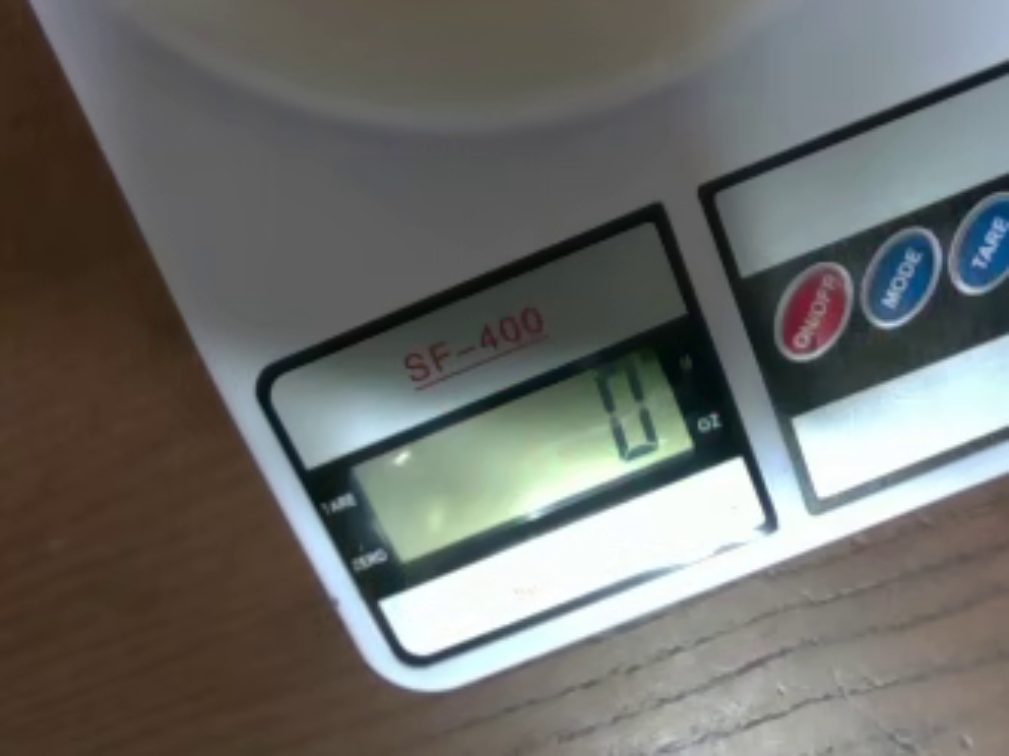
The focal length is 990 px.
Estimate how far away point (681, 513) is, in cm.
16.3
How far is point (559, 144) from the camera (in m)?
0.144
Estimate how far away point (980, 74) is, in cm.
14.4
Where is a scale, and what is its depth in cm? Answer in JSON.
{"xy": [644, 321], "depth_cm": 15.2}
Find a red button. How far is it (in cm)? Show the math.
Position in the image: (812, 309)
Endpoints: (815, 266), (815, 358)
Size in the image = 358 - 266 = 92 px
Actual size ≈ 1.4 cm
Distance from the camera = focal length × actual size / size in the image = 990 × 1.4 / 92 = 15.1 cm
